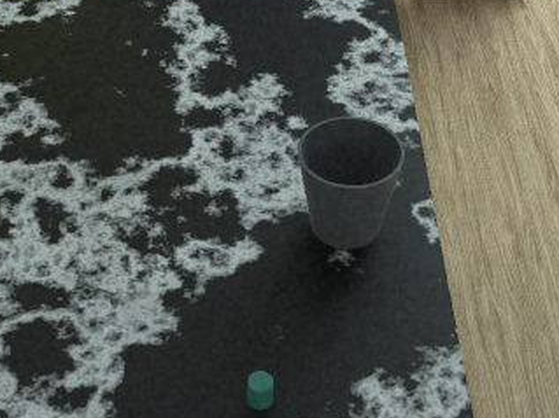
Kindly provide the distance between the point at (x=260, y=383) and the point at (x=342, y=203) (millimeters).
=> 158 millimeters
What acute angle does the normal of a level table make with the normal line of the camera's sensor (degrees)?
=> 44°
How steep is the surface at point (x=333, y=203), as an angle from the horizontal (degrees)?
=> 81°
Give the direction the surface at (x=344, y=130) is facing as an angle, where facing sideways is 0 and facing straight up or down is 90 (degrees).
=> 9°
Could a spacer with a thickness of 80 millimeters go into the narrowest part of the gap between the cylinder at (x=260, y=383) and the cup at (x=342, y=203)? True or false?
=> true
